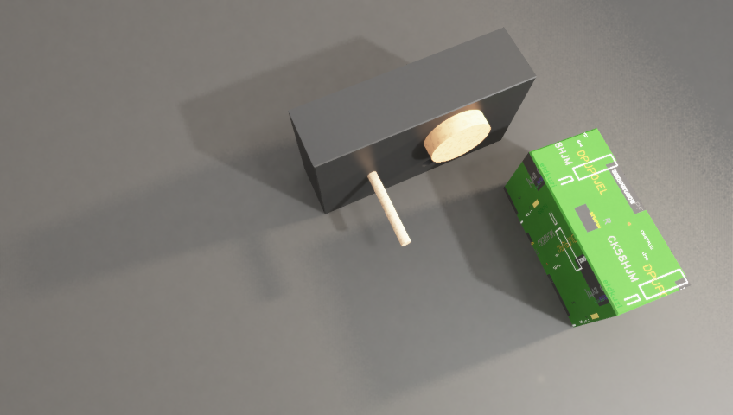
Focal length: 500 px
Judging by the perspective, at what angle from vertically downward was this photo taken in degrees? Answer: Approx. 20 degrees.
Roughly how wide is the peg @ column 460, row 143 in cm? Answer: Approx. 3 cm.
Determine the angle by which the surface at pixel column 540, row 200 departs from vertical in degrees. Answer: Approx. 0 degrees.
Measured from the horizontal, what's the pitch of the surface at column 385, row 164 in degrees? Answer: Approx. 90 degrees.
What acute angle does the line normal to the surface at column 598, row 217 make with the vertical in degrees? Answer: Approx. 0 degrees.
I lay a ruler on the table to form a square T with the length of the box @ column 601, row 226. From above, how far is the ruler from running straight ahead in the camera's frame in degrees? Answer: Approx. 69 degrees.
